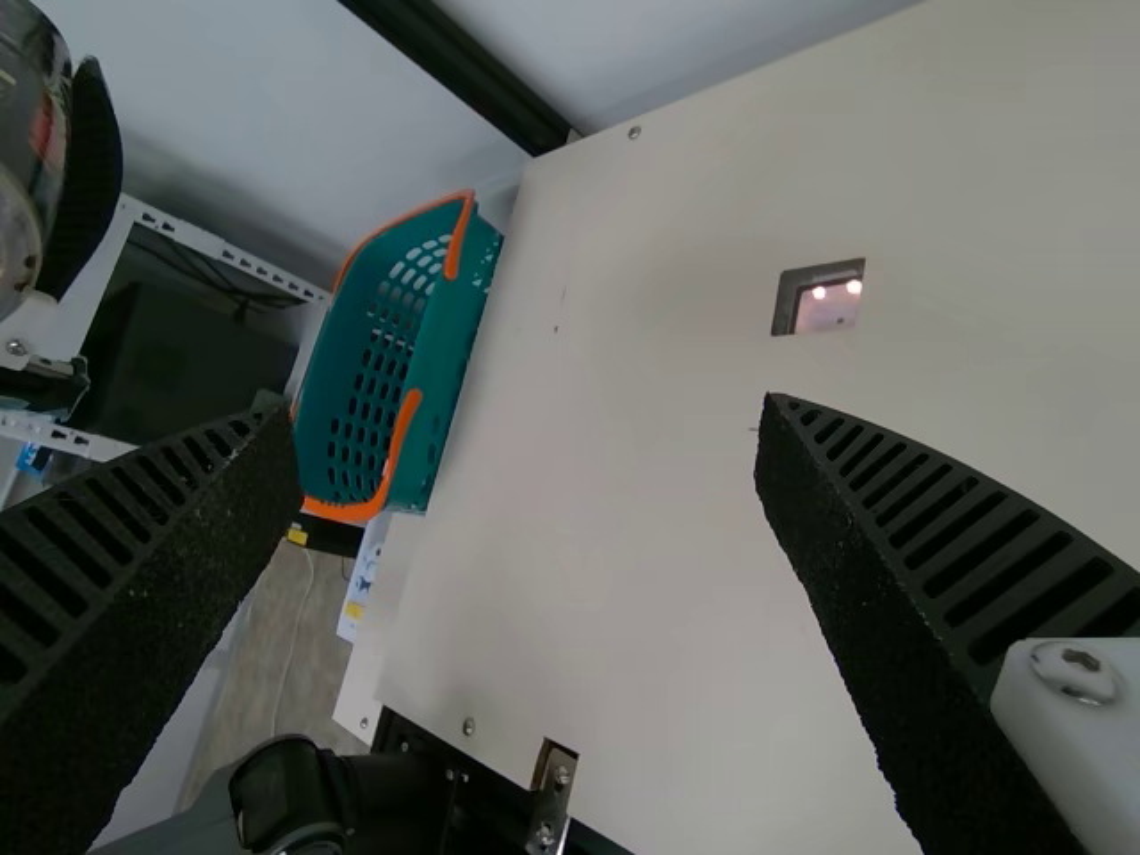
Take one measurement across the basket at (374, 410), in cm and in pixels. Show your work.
Real span: about 39.7 cm
Edges: (342, 521), (433, 204)
Span in pixels = sqrt((433 - 342)^2 + (521 - 204)^2) = 330 px
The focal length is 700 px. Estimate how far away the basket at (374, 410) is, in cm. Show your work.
Depth = focal length * real span / span in pixels = 700 * 39.7 / 330 = 84.2 cm
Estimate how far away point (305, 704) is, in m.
2.170
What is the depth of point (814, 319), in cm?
47.2
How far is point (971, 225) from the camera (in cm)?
41.4
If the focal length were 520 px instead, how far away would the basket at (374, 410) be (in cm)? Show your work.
Depth = focal length * real span / span in pixels = 520 * 39.7 / 330 = 62.6 cm
